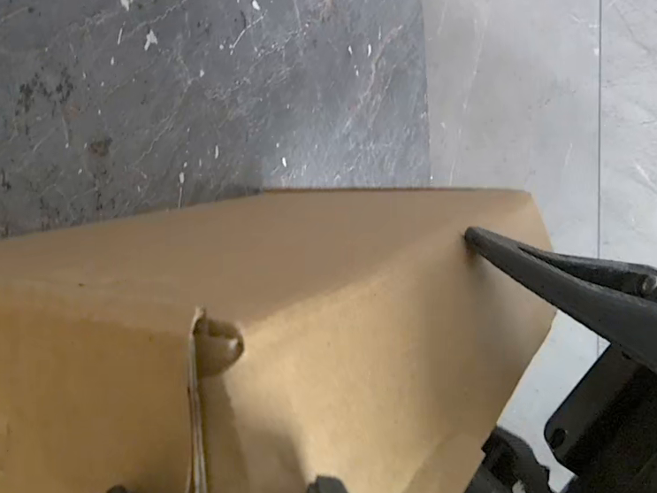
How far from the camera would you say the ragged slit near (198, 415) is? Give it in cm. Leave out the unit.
8.6
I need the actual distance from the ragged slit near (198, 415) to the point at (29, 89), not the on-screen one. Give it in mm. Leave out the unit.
193
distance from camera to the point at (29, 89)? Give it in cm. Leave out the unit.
22.5
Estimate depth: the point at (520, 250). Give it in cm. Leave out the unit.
19.8
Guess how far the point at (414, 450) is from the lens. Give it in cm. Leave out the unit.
14.1
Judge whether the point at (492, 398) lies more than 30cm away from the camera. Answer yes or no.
No
